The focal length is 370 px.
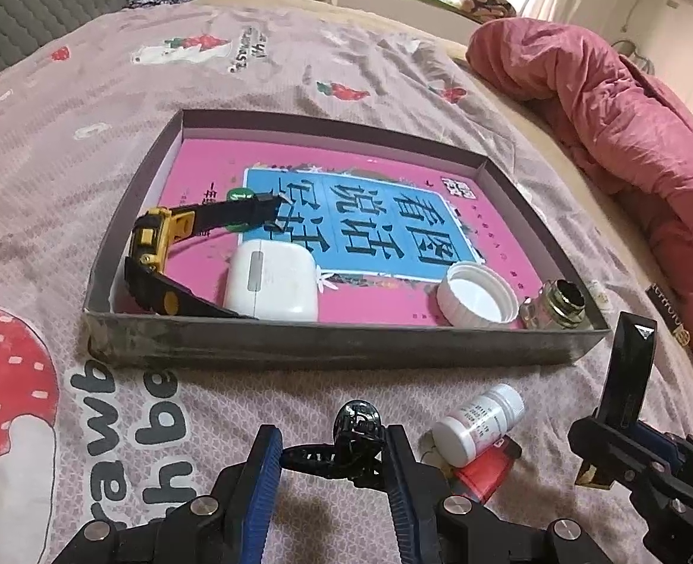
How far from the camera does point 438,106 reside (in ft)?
1.75

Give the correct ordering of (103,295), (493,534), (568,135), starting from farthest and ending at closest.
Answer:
1. (568,135)
2. (103,295)
3. (493,534)

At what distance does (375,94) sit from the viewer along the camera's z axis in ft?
1.54

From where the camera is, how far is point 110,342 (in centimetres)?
13.3

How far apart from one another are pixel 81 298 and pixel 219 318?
0.319 ft

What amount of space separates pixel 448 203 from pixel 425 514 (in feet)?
0.92

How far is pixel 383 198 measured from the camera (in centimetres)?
28.5

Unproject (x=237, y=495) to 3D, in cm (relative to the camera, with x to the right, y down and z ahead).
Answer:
(-2.7, 5.1, 7.5)

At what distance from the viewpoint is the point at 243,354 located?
153 millimetres

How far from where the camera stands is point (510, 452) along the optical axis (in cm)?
17.0

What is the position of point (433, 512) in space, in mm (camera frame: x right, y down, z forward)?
(21, 52, 71)

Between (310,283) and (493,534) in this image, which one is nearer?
(493,534)

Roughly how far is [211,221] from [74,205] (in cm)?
11.1

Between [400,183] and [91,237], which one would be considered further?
[400,183]

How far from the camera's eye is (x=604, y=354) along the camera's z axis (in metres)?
0.24

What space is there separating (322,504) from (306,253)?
0.402 ft

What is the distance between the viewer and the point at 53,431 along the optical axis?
110 mm

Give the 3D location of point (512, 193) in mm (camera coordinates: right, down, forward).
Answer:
(157, -88, 319)

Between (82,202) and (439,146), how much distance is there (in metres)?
0.31

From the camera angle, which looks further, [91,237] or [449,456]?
[91,237]

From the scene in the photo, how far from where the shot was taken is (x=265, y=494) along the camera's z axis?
8.4cm

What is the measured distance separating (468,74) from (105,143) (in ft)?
3.16

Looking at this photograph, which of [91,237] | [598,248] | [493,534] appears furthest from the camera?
[598,248]
